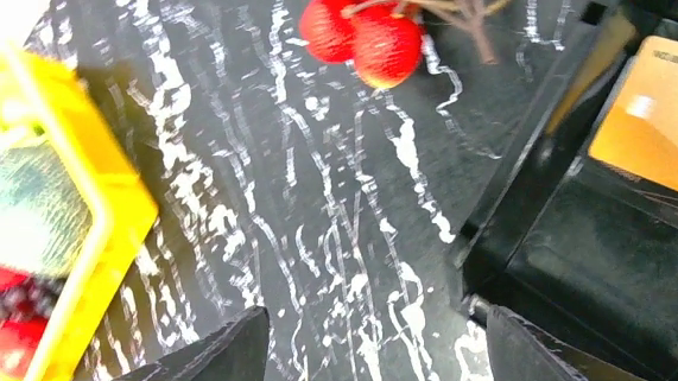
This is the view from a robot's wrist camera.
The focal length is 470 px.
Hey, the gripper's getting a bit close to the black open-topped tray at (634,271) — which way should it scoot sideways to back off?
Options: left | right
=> left
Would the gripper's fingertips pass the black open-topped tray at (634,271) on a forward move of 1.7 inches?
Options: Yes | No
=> No
